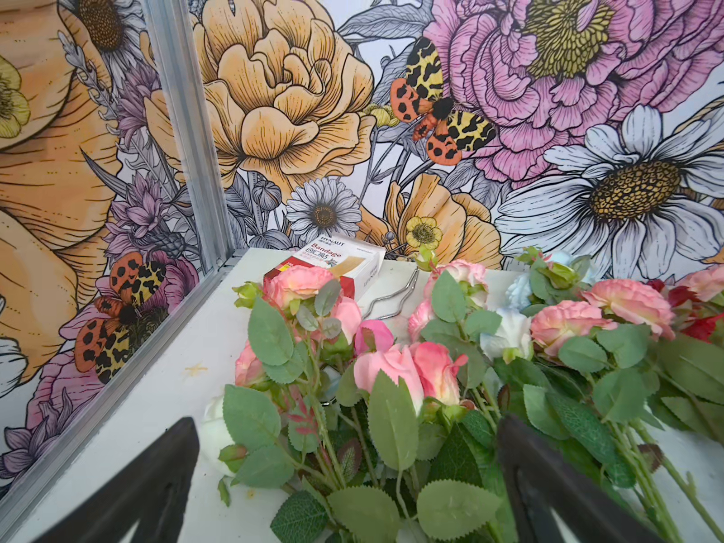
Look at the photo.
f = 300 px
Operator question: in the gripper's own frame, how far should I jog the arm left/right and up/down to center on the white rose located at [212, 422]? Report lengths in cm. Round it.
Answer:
Left: 11 cm; down: 12 cm
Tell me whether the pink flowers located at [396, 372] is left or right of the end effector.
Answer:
Right
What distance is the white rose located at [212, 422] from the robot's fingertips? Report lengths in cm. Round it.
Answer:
18 cm
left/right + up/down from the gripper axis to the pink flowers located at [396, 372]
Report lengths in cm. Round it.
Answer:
Right: 3 cm; down: 8 cm
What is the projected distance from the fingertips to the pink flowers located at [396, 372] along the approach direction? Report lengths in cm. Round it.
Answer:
11 cm
